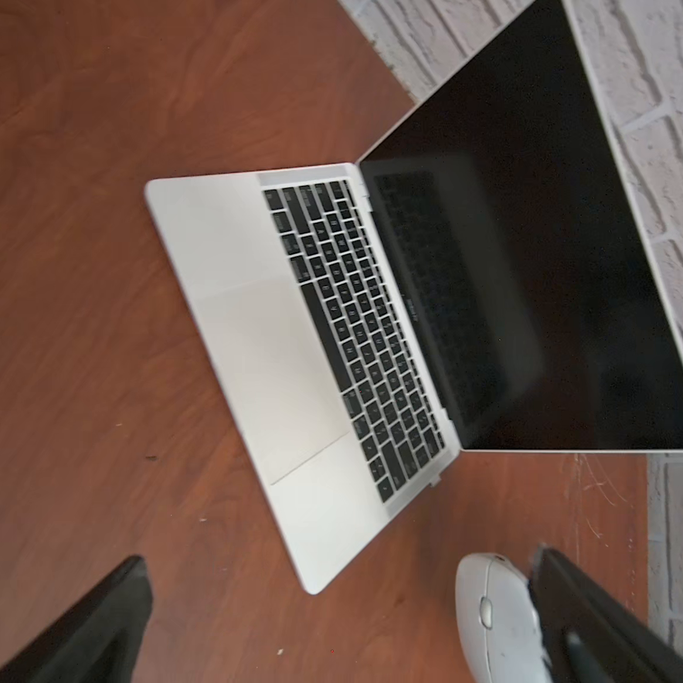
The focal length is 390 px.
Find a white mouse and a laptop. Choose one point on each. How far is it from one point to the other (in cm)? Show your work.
White mouse: at (497, 618), depth ~ 23.2 cm
Laptop: at (422, 293), depth ~ 40.6 cm
Gap across the image ~ 19.8 cm
Depth gap = 40.6 - 23.2 = 17.4 cm
Distance = sqrt(gap across the image**2 + depth gap**2) = sqrt(19.8**2 + 17.4**2) = 26.4 cm
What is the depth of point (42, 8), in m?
0.260
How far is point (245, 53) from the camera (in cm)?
34.9
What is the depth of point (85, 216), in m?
0.251
